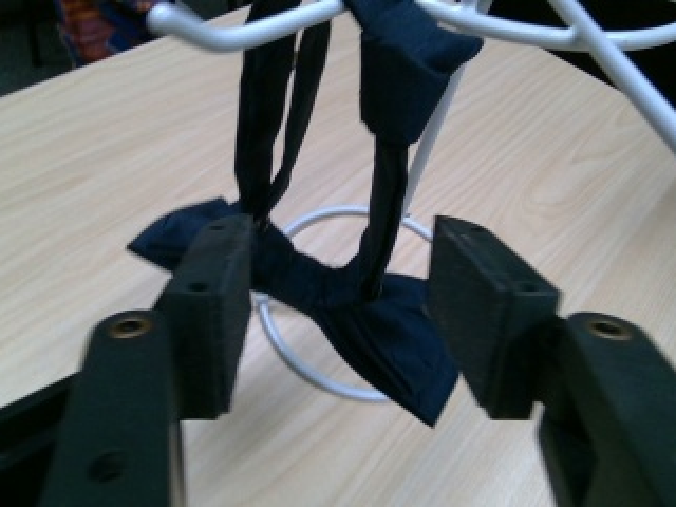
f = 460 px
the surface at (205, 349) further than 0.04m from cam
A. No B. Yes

B

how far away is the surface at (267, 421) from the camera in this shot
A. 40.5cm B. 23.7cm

B

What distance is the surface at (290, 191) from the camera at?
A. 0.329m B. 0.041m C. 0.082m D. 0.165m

A

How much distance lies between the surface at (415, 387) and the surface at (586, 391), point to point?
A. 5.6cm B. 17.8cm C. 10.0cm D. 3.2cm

C

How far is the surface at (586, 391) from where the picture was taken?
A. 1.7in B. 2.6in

B

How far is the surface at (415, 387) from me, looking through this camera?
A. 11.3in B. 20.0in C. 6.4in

C

